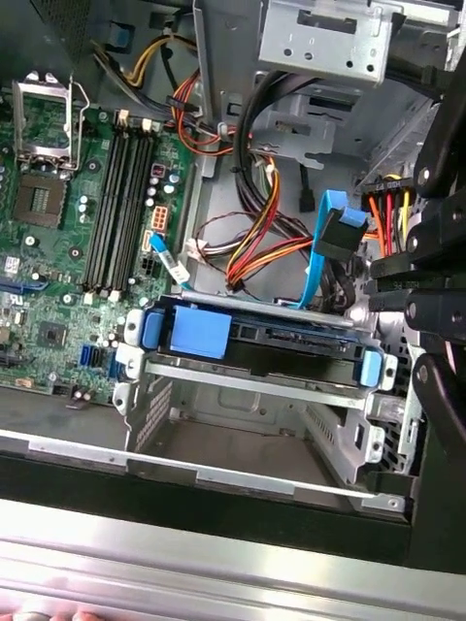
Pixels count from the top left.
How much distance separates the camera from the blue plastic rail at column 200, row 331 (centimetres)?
18.2 cm
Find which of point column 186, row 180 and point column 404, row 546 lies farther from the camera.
point column 186, row 180
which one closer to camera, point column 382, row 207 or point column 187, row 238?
point column 382, row 207
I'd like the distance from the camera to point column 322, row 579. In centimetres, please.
33.8 cm
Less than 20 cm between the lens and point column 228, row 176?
no
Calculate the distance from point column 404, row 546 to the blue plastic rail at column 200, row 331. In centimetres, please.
13.1 cm
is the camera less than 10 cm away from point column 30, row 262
no
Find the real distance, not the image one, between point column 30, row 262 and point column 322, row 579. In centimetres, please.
37.5 cm
